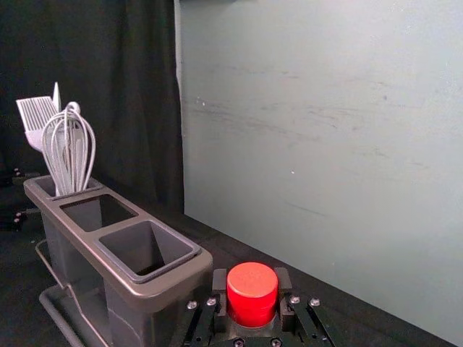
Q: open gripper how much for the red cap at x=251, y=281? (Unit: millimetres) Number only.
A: 23
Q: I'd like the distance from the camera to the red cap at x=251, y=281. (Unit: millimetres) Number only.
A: 134
